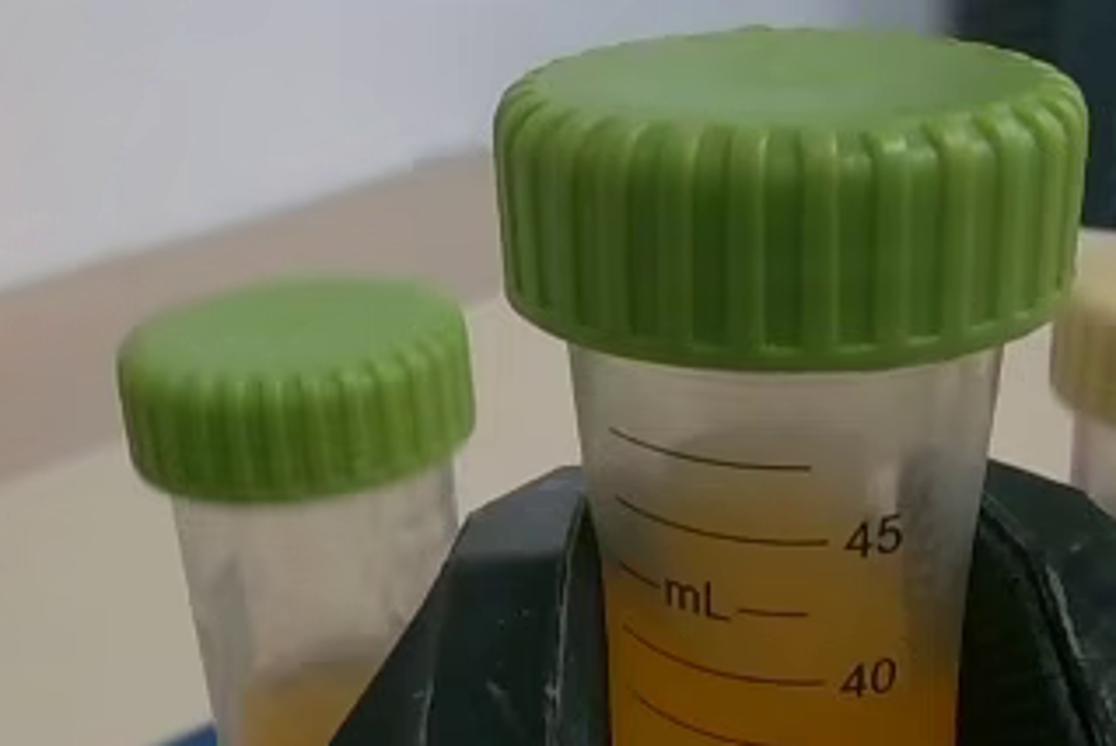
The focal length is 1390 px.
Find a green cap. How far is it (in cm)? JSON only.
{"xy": [757, 197], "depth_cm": 6.7}
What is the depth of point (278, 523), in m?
0.125
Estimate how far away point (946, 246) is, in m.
0.068
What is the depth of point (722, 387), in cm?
7.5
